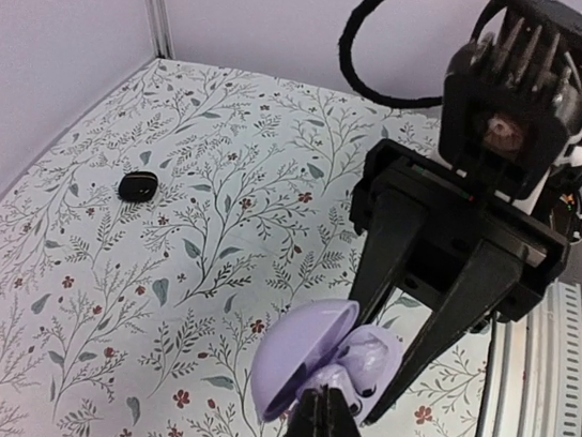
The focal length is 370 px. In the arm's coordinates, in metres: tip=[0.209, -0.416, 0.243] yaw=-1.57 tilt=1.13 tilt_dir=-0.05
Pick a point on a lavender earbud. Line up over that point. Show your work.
Lavender earbud: at (362, 355)
Going straight down, the gripper lands at: (323, 402)
Error right in the image ≈ 0.012 m
Error up in the image ≈ 0.015 m
Image right, in the arm's axes = (cos(yaw), sin(yaw)) = (cos(-1.57), sin(-1.57)) = (0.001, -1.000)
Image up, in the arm's axes = (-sin(yaw), cos(yaw)) = (1.000, 0.001)
Move = error right × image right + error up × image up = 0.012 × (0.001, -1.000) + 0.015 × (1.000, 0.001) = (0.015, -0.012) m
Target = tip + move = (0.209, -0.416) + (0.015, -0.012) = (0.224, -0.428) m
Distance to move = √(0.015² + (-0.012)²) = 0.019 m
Lined up to begin with (within 0.02 m)? 0.019 < 0.02, so yes
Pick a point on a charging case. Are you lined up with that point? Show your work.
Charging case: at (305, 340)
Going straight down, the gripper lands at: (323, 402)
Error right in the image ≈ -0.005 m
Error up in the image ≈ 0.018 m
Image right, in the arm's axes = (cos(yaw), sin(yaw)) = (cos(-1.57), sin(-1.57)) = (0.001, -1.000)
Image up, in the arm's axes = (-sin(yaw), cos(yaw)) = (1.000, 0.001)
Move = error right × image right + error up × image up = -0.005 × (0.001, -1.000) + 0.018 × (1.000, 0.001) = (0.018, 0.005) m
Target = tip + move = (0.209, -0.416) + (0.018, 0.005) = (0.227, -0.411) m
Distance to move = √(0.018² + 0.005²) = 0.019 m
Lined up (within 0.02 m)? 0.019 < 0.02, so yes
